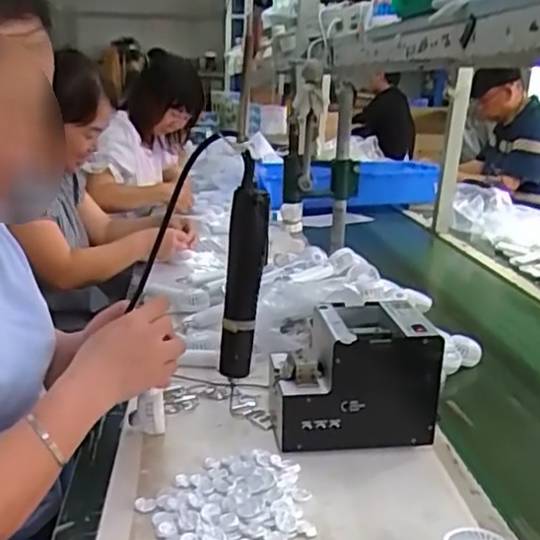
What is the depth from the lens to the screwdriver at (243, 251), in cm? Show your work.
Edge pixels: (249, 152), (232, 379)
Actual size across the view ≈ 23.6 cm
Apparent size = √((249 - 232)² + (379 - 152)²) = 228 px
Focal length ≈ 660 px
Distance = focal length · actual size / apparent size = 660 · 23.6 / 228 = 68.3 cm
